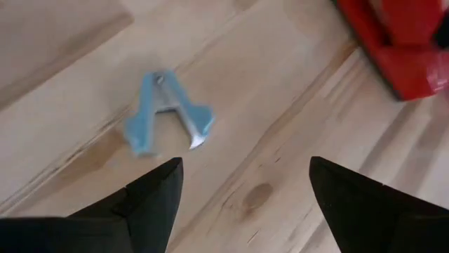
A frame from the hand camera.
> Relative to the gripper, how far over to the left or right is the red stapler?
14.3 cm to the right
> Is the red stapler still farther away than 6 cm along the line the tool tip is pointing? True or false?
True
